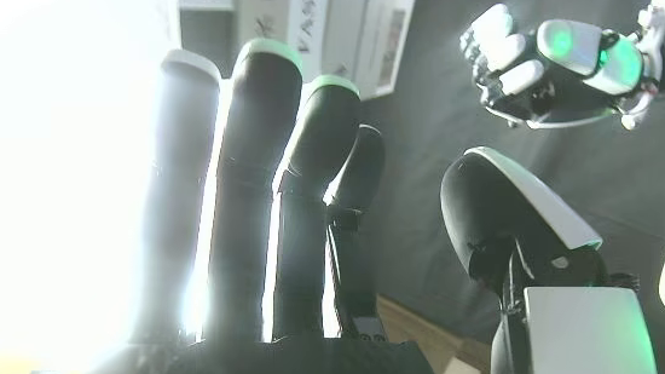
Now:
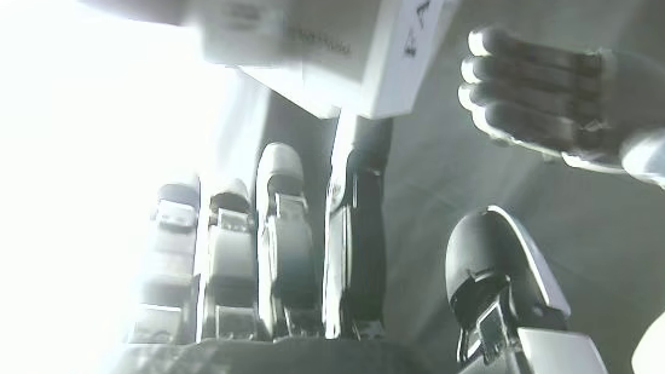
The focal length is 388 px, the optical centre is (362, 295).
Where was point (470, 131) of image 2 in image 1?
[488, 104]
